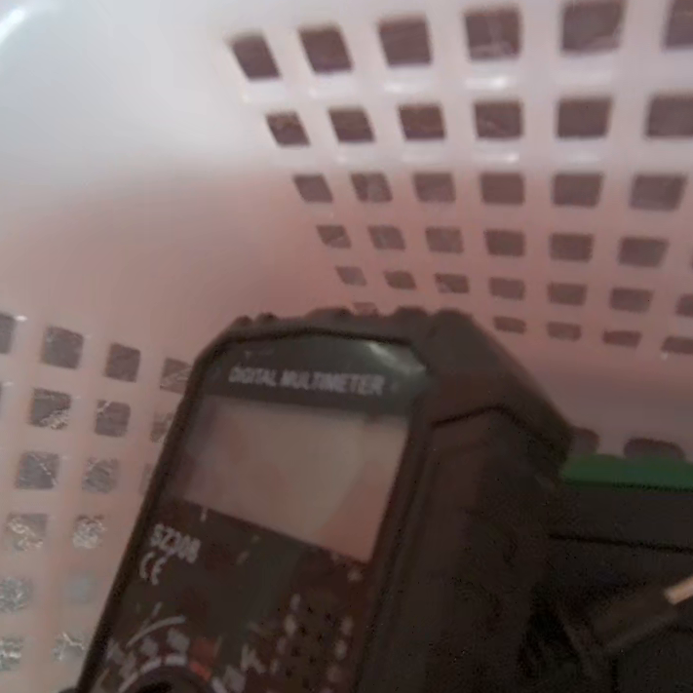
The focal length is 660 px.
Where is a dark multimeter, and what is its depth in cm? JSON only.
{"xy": [298, 675], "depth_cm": 8.0}
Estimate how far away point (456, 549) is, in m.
0.076
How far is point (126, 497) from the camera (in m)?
0.130
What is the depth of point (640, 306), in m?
0.117
